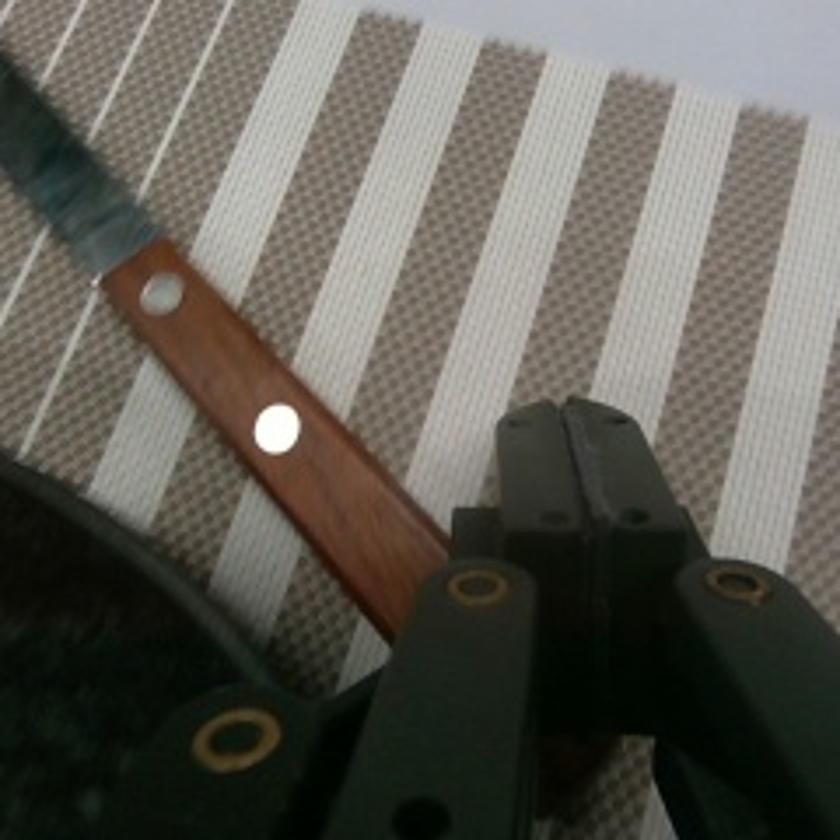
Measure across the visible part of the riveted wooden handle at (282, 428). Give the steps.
True size ~ 1.1 cm
Endpoints: (245, 460), (318, 399)
Size in pixels = sqrt((318 - 245)**2 + (460 - 399)**2) = 95 px
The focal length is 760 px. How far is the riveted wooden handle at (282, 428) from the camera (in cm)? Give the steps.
Depth = focal length * true size / size in pixels = 760 * 1.1 / 95 = 8.8 cm
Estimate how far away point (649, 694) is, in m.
0.08
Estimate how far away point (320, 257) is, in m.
0.12
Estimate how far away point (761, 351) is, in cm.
11.7
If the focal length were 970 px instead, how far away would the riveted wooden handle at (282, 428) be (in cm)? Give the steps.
Depth = focal length * true size / size in pixels = 970 * 1.1 / 95 = 11.2 cm
